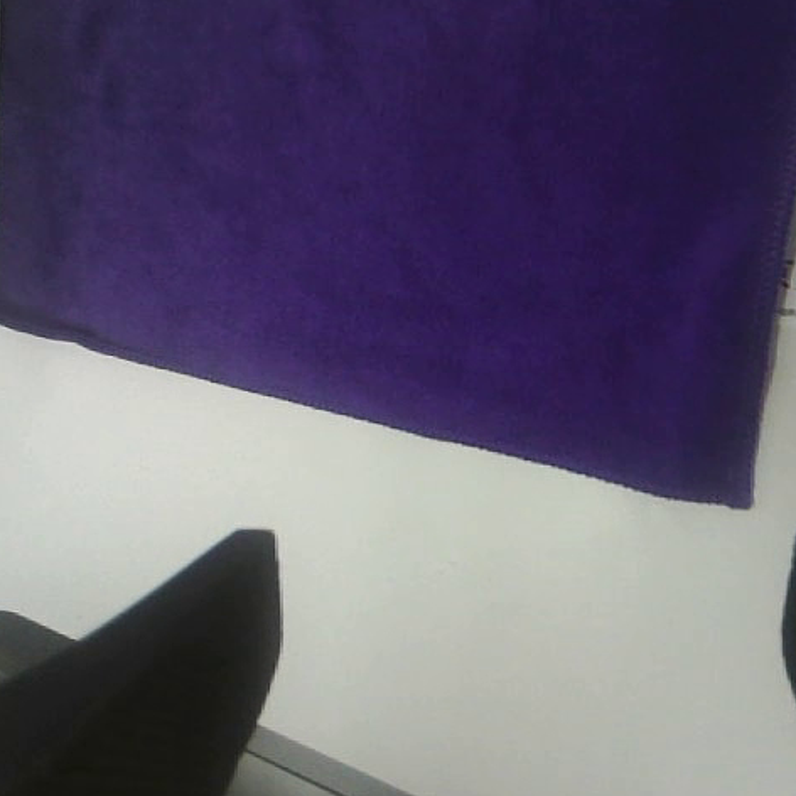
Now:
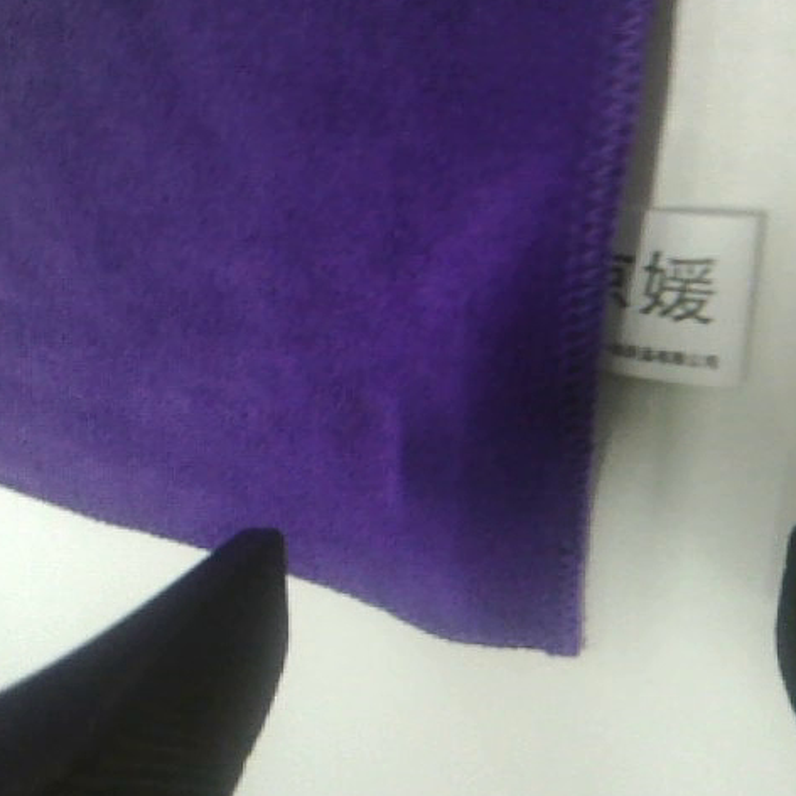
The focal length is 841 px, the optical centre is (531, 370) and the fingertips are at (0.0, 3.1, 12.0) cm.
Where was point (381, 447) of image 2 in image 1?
[634, 376]
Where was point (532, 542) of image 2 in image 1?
[727, 431]
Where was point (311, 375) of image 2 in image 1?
[593, 332]
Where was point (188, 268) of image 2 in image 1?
[529, 275]
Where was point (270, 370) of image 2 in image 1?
[567, 330]
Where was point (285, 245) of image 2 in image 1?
[588, 257]
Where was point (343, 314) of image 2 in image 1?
[618, 296]
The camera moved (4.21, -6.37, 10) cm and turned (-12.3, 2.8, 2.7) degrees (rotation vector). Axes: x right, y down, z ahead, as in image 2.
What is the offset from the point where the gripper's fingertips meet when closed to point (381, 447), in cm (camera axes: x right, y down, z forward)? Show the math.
Same point in image 1: (634, 376)
Lens distortion: small
Corrected for the turn = (634, 376) rotated by (12.3, -2.8, -2.7) degrees = (590, 189)
Shift in y = 189 - 447 = -258 px
Pixels from centre = 189 - 370 = -181 px
Depth = (focal length × move down - pixels from centre × move ahead) / shift = (841 × (-6.37) - (-181) × 10) / (-258) = (-5357.17 - (-1810)) / (-258) = -3547.17 / (-258) = 13.7 cm
Right of the camera = (x - centre x) × depth / focal length = (381 - 531) × 13.7 / 841 = -2.4 cm
Down from the camera = (y - centre y) × depth / focal length = (447 - 370) × 13.7 / 841 = 1.3 cm
Offset = (right, down, depth) - fingertips = (-2.4, 1.3, 13.7) - (0.0, 3.1, 12.0) = (-2.4, -1.8, 1.7) cm
Would closing now pinch that exact spot? no
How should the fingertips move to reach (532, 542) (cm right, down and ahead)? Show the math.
Same point in image 1: (727, 431)
Lens distortion: small
Corrected for the turn = (727, 431) rotated by (12.3, -2.8, -2.7) degrees = (684, 241)
Shift in y = 241 - 542 = -301 px
Pixels from centre = 241 - 370 = -129 px
Depth = (focal length × move down - pixels from centre × move ahead) / shift = (841 × (-6.37) - (-129) × 10) / (-301) = (-5357.17 - (-1290)) / (-301) = -4067.17 / (-301) = 13.5 cm
Right of the camera = (x - centre x) × depth / focal length = (532 - 531) × 13.5 / 841 = 0.0 cm
Down from the camera = (y - centre y) × depth / focal length = (542 - 370) × 13.5 / 841 = 2.8 cm
Offset = (right, down, depth) - fingertips = (0.0, 2.8, 13.5) - (0.0, 3.1, 12.0) = (0.0, -0.3, 1.5) cm
Would closing now pinch that exact spot? no
